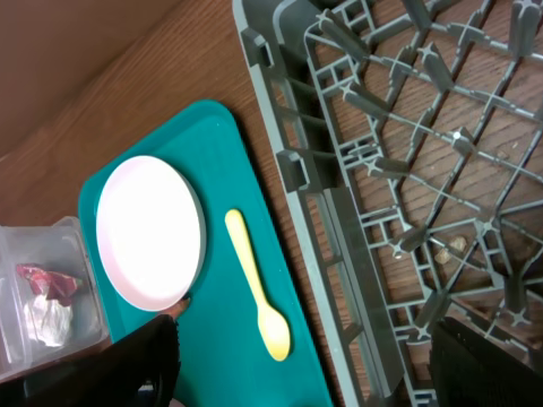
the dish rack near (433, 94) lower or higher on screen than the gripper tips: higher
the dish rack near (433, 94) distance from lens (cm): 29.5
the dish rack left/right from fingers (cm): right by 10.4
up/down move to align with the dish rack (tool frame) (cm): up by 2.8
